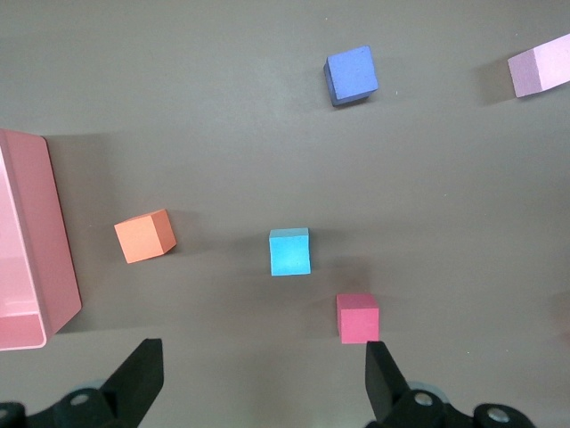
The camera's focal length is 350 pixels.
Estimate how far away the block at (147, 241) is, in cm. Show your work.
Real size ≈ 6.4 cm
Edges: (139, 216), (152, 257)
Size in pixels = √((152 - 139)² + (257 - 216)²) = 43 px
Distance from the camera = focal length · real size / size in pixels = 350 · 6.4 / 43 = 52.1 cm
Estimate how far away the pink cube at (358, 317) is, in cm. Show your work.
Real size ≈ 7.5 cm
Edges: (358, 294), (358, 342)
Size in pixels = 342 - 294 = 48 px
Distance from the camera = focal length · real size / size in pixels = 350 · 7.5 / 48 = 54.7 cm
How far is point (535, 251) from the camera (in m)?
0.568
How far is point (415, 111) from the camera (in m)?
0.532
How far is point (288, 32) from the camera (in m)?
0.515
